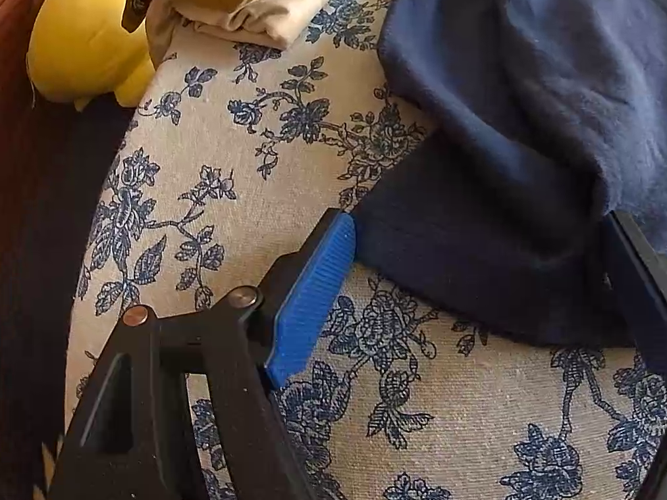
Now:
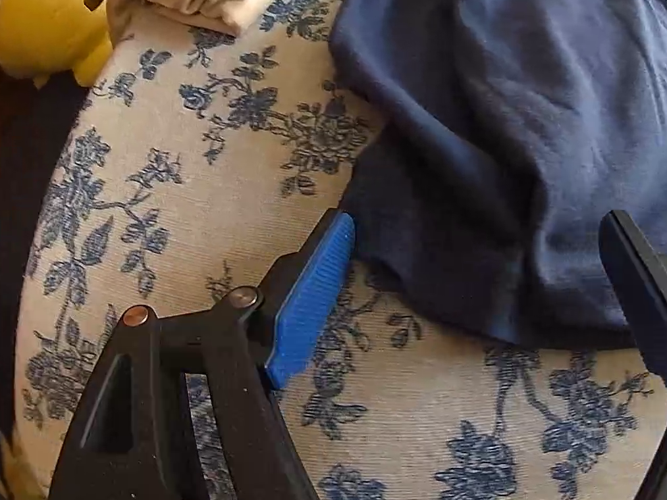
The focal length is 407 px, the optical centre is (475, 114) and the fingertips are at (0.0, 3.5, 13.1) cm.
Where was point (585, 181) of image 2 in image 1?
[642, 176]
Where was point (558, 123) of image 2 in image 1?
[614, 119]
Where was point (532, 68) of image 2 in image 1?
[583, 64]
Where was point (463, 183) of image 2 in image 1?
[515, 185]
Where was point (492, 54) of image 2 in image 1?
[544, 53]
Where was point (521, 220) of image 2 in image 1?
[579, 218]
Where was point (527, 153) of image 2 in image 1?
[586, 151]
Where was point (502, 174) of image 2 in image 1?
[559, 174]
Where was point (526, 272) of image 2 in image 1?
[583, 272]
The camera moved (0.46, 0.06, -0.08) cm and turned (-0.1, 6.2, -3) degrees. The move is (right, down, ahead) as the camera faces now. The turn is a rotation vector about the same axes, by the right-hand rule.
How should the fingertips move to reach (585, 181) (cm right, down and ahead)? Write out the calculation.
Same point in image 1: (642, 176)
Lens distortion: small
With the camera's turn undone = (642, 176) rotated by (0.1, -6.2, 3) degrees = (589, 180)
Disparity in x = 589 - 585 = 4 px, too small to triangulate
Depth by eye ≈ 14.8 cm
Right of the camera = (x - centre x) × depth / focal length = (585 - 475) × 14.8 / 407 = 4.0 cm
Down from the camera = (y - centre y) × depth / focal length = (181 - 114) × 14.8 / 407 = 2.4 cm
From the fingertips = (right, down, depth) - fingertips = (4.0, 2.4, 14.8) - (0.0, 3.5, 13.1) = (4.0, -1.1, 1.7) cm
Would closing now pinch that exact spot? no
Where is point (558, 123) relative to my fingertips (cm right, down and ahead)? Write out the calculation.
Same point in image 1: (614, 119)
Lens distortion: small
With the camera's turn undone = (614, 119) rotated by (0.1, -6.2, 3) degrees = (566, 124)
Disparity in x = 566 - 558 = 8 px, too small to triangulate
Depth by eye ≈ 15.5 cm
Right of the camera = (x - centre x) × depth / focal length = (558 - 475) × 15.5 / 407 = 3.2 cm
Down from the camera = (y - centre y) × depth / focal length = (123 - 114) × 15.5 / 407 = 0.3 cm
From the fingertips = (right, down, depth) - fingertips = (3.2, 0.3, 15.5) - (0.0, 3.5, 13.1) = (3.2, -3.2, 2.4) cm
Would closing now pinch that exact spot? no
